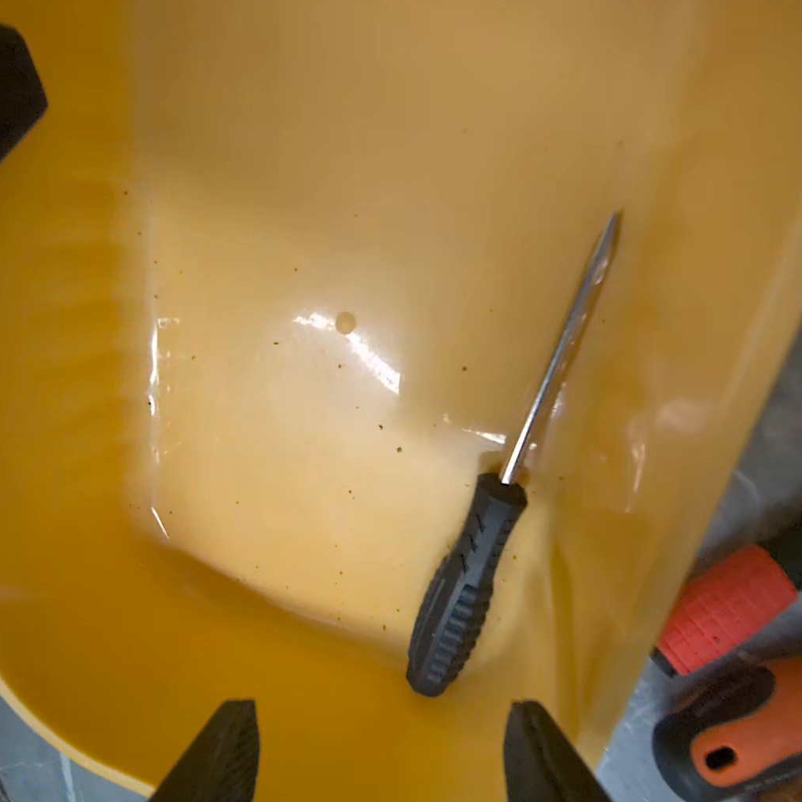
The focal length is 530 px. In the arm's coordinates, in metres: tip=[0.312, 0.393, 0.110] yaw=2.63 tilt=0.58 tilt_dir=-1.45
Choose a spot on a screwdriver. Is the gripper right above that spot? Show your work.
Screwdriver: at (465, 592)
Spot straight below the gripper: (450, 604)
Offset right in the image ~ 0.004 m
Offset up in the image ~ 0.005 m
Image right, in the arm's axes = (cos(yaw), sin(yaw)) = (cos(2.63), sin(2.63)) = (-0.872, 0.490)
Image up, in the arm's axes = (-sin(yaw), cos(yaw)) = (-0.490, -0.872)
Move = offset right * image right + offset up * image up = 0.004 * (-0.872, 0.490) + 0.005 * (-0.490, -0.872) = (-0.006, -0.002) m
Target = tip + move = (0.312, 0.393) + (-0.006, -0.002) = (0.306, 0.391) m
Distance to move = sqrt((-0.006)**2 + (-0.002)**2) = 0.006 m
Lined up (within 0.02 m)? 0.006 < 0.02, so yes
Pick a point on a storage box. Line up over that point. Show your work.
Storage box: at (335, 159)
Spot straight below the gripper: (450, 604)
Offset right in the image ~ -0.031 m
Offset up in the image ~ 0.123 m
Image right, in the arm's axes = (cos(yaw), sin(yaw)) = (cos(2.63), sin(2.63)) = (-0.872, 0.490)
Image up, in the arm's axes = (-sin(yaw), cos(yaw)) = (-0.490, -0.872)
Move = offset right * image right + offset up * image up = -0.031 * (-0.872, 0.490) + 0.123 * (-0.490, -0.872) = (-0.033, -0.122) m
Target = tip + move = (0.312, 0.393) + (-0.033, -0.122) = (0.279, 0.271) m
Distance to move = sqrt((-0.033)**2 + (-0.122)**2) = 0.126 m
Lined up to begin with (within 0.02 m)? 0.126 >= 0.02, so no
